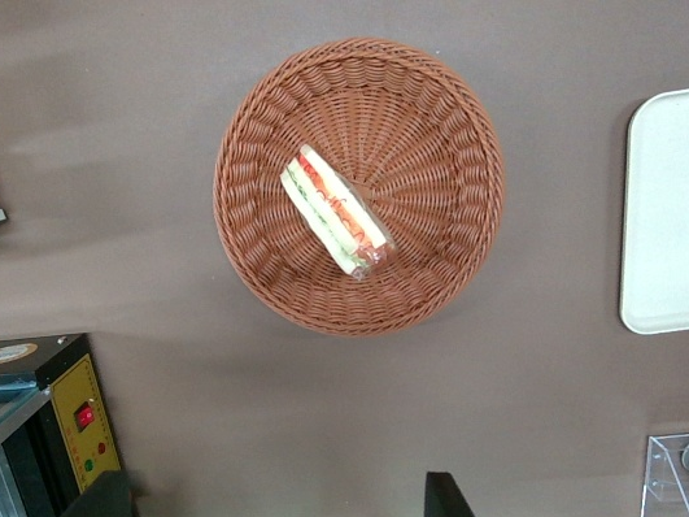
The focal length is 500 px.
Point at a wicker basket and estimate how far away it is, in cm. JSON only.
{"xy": [431, 118], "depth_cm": 52.0}
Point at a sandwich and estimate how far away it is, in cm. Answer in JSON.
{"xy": [338, 209], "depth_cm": 47.3}
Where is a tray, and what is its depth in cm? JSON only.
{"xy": [679, 207], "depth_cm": 55.2}
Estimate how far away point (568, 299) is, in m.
0.591
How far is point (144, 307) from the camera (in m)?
0.611
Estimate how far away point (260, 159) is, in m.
0.537
